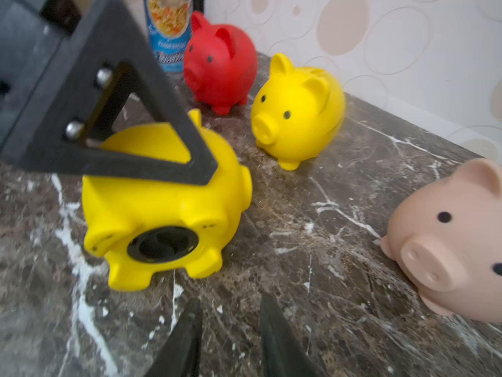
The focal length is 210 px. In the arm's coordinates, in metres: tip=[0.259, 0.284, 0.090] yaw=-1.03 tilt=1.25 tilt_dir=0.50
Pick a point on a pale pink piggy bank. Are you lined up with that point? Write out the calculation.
Pale pink piggy bank: pixel (458, 240)
Where the gripper would land if lowered straight down: (218, 346)
Gap right in the image: about 0.155 m
Gap up in the image: about 0.047 m
Image right, in the arm's axes = (cos(yaw), sin(yaw)) = (cos(-1.03), sin(-1.03)) = (0.515, -0.857)
Image up, in the arm's axes = (-sin(yaw), cos(yaw)) = (0.857, 0.515)
Move = gap right * image right + gap up * image up = 0.155 * (0.515, -0.857) + 0.047 * (0.857, 0.515) = (0.120, -0.109) m
New position = tip + move = (0.259, 0.284) + (0.120, -0.109) = (0.379, 0.175) m
Distance to move = sqrt(0.120^2 + (-0.109)^2) = 0.162 m
Lined up (within 0.02 m)? 0.162 >= 0.02, so no
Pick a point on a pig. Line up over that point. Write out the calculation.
Pig: pixel (297, 113)
Where the gripper would land if lowered straight down: (218, 346)
Gap right in the image: about 0.067 m
Gap up in the image: about 0.172 m
Image right, in the arm's axes = (cos(yaw), sin(yaw)) = (cos(-1.03), sin(-1.03)) = (0.515, -0.857)
Image up, in the arm's axes = (-sin(yaw), cos(yaw)) = (0.857, 0.515)
Move = gap right * image right + gap up * image up = 0.067 * (0.515, -0.857) + 0.172 * (0.857, 0.515) = (0.182, 0.031) m
New position = tip + move = (0.259, 0.284) + (0.182, 0.031) = (0.441, 0.315) m
Distance to move = sqrt(0.182^2 + 0.031^2) = 0.185 m
Lined up before the move (within 0.02 m)? 0.185 >= 0.02, so no
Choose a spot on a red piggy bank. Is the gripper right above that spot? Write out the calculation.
Red piggy bank: pixel (220, 58)
Where the gripper would land if lowered straight down: (218, 346)
Gap right in the image: about -0.018 m
Gap up in the image: about 0.277 m
Image right, in the arm's axes = (cos(yaw), sin(yaw)) = (cos(-1.03), sin(-1.03)) = (0.515, -0.857)
Image up, in the arm's axes = (-sin(yaw), cos(yaw)) = (0.857, 0.515)
Move = gap right * image right + gap up * image up = -0.018 * (0.515, -0.857) + 0.277 * (0.857, 0.515) = (0.228, 0.158) m
New position = tip + move = (0.259, 0.284) + (0.228, 0.158) = (0.487, 0.442) m
Distance to move = sqrt(0.228^2 + 0.158^2) = 0.277 m
Lined up (within 0.02 m)? 0.277 >= 0.02, so no
